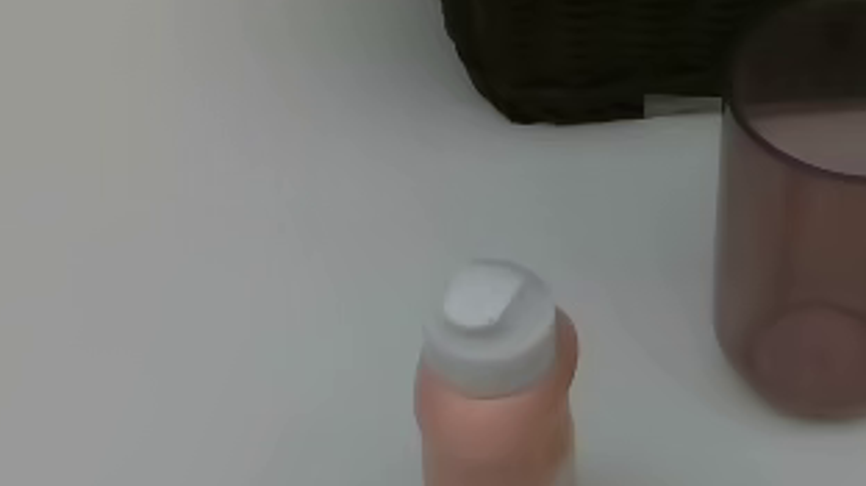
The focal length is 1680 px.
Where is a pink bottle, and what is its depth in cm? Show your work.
Pixel: (501, 473)
Opposite edges: (421, 463), (571, 459)
Apparent span = sqrt((571 - 421)^2 + (463 - 459)^2) = 150 px
Physical span: about 3.3 cm
Depth = focal length * physical span / apparent span = 1680 * 3.3 / 150 = 37.0 cm
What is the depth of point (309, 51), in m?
0.549
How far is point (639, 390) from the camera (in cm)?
47.1
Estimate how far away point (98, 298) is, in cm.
48.3
